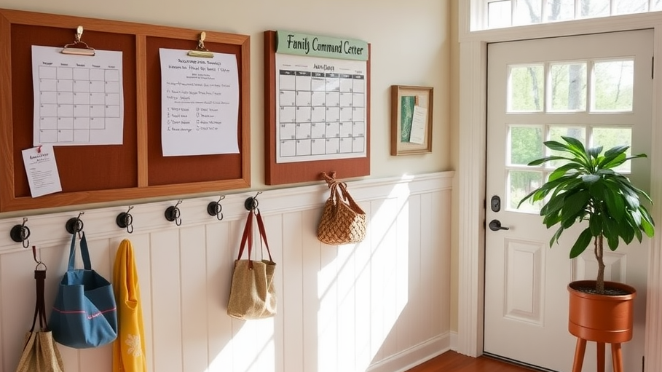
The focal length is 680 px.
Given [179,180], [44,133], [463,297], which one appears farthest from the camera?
[463,297]

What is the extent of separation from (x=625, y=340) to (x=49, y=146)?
100 inches

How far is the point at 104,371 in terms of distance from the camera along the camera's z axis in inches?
93.0

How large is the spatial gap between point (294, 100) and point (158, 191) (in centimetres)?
77

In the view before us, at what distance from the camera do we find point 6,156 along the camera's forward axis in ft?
6.77

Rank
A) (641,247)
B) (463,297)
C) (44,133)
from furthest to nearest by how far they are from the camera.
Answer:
(463,297), (641,247), (44,133)

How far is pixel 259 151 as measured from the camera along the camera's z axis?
111 inches

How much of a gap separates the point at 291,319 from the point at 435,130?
1.39 m

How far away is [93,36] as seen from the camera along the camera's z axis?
7.37 feet

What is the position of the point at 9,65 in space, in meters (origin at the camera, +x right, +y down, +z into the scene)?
(-0.98, -0.37, 2.05)

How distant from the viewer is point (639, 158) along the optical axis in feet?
10.6

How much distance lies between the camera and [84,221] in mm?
2260

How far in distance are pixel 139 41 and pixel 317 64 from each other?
2.92 feet

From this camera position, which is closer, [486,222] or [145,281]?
[145,281]

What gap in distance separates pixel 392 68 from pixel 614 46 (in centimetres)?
107

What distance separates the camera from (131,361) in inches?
91.1

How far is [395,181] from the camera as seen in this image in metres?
3.50

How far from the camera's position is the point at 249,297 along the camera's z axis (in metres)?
2.66

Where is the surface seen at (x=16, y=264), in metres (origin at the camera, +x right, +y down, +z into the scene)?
(-0.99, 0.25, 2.12)

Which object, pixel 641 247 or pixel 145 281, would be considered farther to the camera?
pixel 641 247

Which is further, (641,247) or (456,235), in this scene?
(456,235)

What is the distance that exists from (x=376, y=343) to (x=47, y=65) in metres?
2.14

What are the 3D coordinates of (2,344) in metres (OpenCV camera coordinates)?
(-1.03, 0.50, 2.12)
